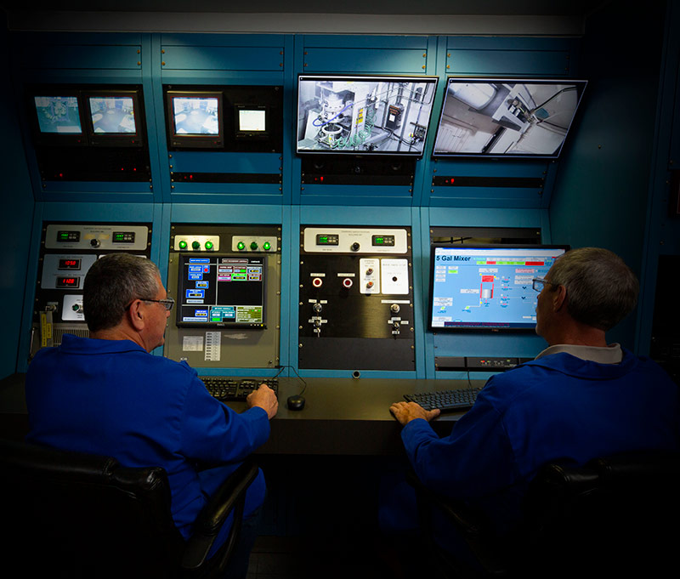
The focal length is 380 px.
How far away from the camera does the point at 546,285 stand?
1135mm

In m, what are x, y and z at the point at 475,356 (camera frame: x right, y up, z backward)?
(0.70, -0.35, -1.96)

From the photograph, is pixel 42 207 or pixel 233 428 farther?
pixel 42 207

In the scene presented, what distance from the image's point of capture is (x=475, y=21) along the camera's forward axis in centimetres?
194

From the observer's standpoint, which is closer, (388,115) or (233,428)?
(233,428)

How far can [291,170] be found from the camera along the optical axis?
2043mm

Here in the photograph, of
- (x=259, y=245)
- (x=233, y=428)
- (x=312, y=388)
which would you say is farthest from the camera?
(x=259, y=245)

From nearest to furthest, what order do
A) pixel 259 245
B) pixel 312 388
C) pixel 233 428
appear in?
pixel 233 428, pixel 312 388, pixel 259 245

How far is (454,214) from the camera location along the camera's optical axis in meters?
2.13

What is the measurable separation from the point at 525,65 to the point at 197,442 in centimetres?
226

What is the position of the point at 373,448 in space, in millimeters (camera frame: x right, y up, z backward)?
(126, -597, -1425)

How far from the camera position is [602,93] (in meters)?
1.79

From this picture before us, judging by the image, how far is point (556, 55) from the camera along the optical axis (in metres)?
1.95

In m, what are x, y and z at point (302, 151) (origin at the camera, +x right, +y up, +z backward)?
(-0.20, 0.72, -1.97)

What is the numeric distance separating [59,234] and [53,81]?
774 millimetres

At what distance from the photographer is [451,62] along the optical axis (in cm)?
194

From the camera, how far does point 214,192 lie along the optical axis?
2090 mm

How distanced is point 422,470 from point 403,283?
42.6 inches

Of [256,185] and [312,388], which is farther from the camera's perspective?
[256,185]

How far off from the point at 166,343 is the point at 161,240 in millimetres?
556

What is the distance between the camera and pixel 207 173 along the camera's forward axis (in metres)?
2.06

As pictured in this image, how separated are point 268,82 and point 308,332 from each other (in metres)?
1.30

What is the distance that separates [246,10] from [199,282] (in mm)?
1396
